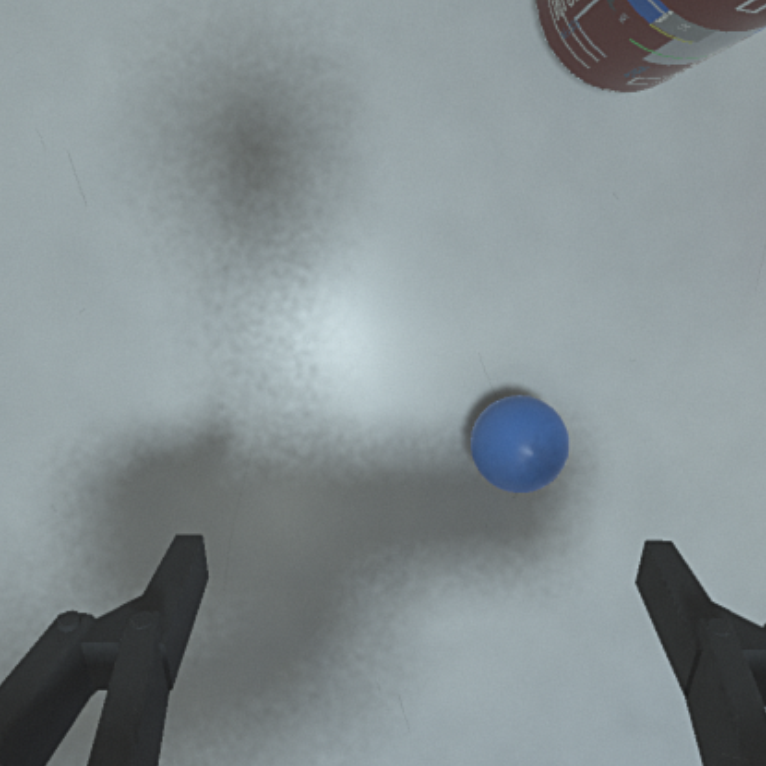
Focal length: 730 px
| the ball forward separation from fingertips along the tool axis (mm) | 96 |
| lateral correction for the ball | right |
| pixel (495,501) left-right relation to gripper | right |
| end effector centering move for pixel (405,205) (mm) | left 2 / up 51 |
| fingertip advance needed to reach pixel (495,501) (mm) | 121 |
